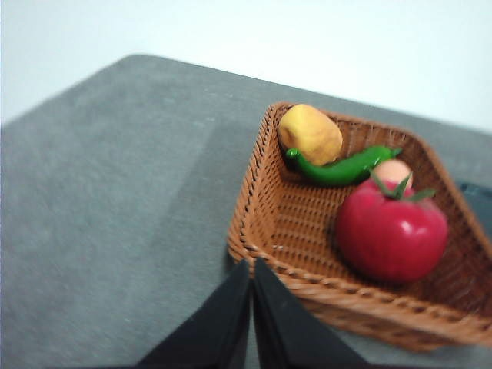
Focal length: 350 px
Prompt: If the green pepper at (350, 171) and the tomato at (392, 238) swapped places, would the green pepper at (350, 171) end up farther from the camera than it is now?
Response: No

Prompt: Suppose the right side of the image were blacked out. Would the tomato at (392, 238) be hidden?
Response: Yes

Prompt: Suppose a depth sensor read the green pepper at (350, 171) as exactly as far away as the tomato at (392, 238), and the reading for the tomato at (392, 238) was accurate. Was the reading for the green pepper at (350, 171) too low or too high?
Response: Too low

